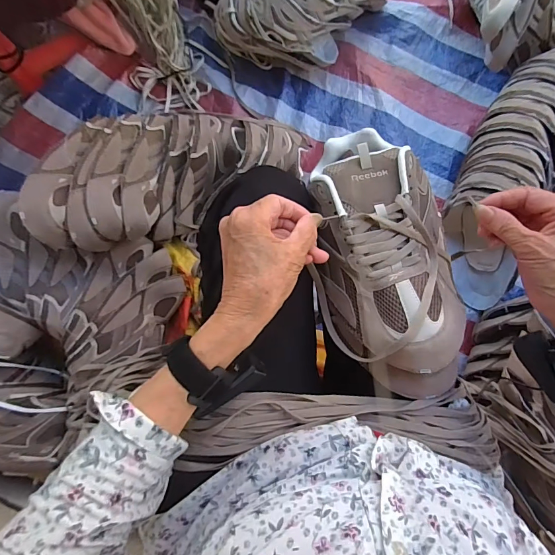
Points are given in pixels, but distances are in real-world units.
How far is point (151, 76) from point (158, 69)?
0.022 metres

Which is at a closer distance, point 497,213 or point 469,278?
point 497,213

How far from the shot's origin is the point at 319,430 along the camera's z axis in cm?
34.0

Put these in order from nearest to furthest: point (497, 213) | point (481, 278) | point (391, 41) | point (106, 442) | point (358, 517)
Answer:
point (358, 517)
point (106, 442)
point (497, 213)
point (481, 278)
point (391, 41)

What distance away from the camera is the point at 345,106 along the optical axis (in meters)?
0.846

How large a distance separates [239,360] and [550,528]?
57.1 cm

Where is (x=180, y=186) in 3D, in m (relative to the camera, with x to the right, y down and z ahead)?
(-0.175, -0.171, 0.728)

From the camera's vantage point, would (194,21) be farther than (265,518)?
Yes

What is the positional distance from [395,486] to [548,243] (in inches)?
9.10

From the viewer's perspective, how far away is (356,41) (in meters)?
0.870

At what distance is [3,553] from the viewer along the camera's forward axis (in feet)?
0.850

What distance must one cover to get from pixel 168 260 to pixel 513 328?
0.689 meters

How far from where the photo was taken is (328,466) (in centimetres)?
30.8

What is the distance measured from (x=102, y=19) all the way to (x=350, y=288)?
0.782 metres

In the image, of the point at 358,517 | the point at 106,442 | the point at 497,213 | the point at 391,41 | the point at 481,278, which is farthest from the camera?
the point at 391,41

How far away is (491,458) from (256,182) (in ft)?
1.297

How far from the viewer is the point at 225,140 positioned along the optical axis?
0.716 m

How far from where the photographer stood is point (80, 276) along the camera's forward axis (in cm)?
72.0

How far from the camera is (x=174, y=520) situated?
36.1 cm

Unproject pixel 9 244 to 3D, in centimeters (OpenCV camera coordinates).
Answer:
(-46.7, -6.0, 74.0)

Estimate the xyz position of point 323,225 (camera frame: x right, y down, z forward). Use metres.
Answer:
(0.050, -0.054, 0.380)

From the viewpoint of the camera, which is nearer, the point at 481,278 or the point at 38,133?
the point at 481,278

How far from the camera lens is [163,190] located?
723mm
